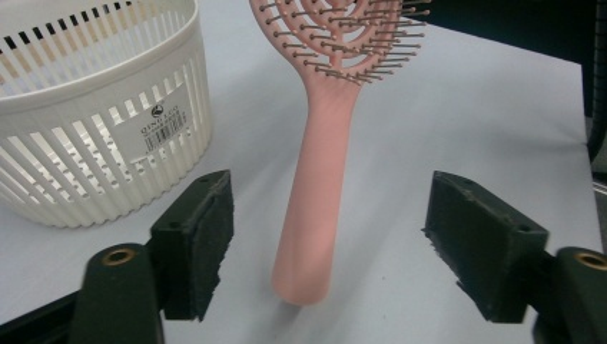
What is the Euclidean distance between the brush handle at x=304, y=254 and the small label at x=148, y=129? I need it in m. A rough figure will do. 0.11 meters
What's the span of the small label along its longest direction? I need it in m. A rough figure will do. 0.05 meters
What distance is the brush handle from the camera at? I need it in m. A rough figure will do. 0.15 meters
Range to the basket? I need it in m. A rough figure will do. 0.15 meters
